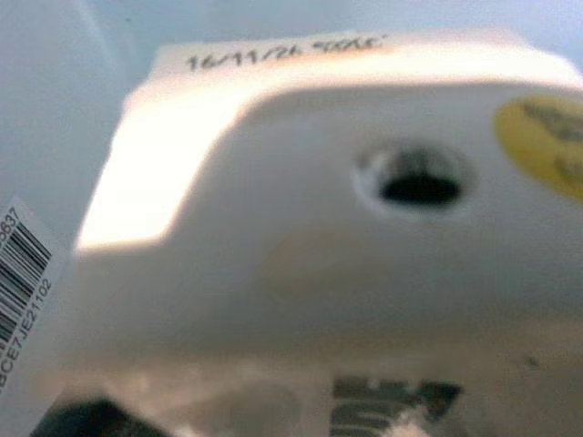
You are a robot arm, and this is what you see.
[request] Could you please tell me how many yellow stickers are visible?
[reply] There is one yellow sticker.
[request] Is the gap between the camera and the spot at (318, 227) smaller than 0.035 m? (yes/no)
[reply] No.
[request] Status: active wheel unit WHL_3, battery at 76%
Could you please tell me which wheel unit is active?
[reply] WHL_3
[request] what depth is pixel (134, 274) at
Use meters. Digits only.
[reply] 0.048
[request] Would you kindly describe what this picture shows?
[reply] A blurry close-up shows a pale object with a round dark hole, a handwritten date along its top edge, a yellow sticker on the right and a barcode label at the left.
[request] pixel (444, 218) or pixel (555, 278) nearer to camera
[reply] pixel (555, 278)
[request] Less than 0.16 m between the lens and pixel (338, 271)? (yes/no)
[reply] Yes.
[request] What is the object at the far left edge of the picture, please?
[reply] A white barcode label
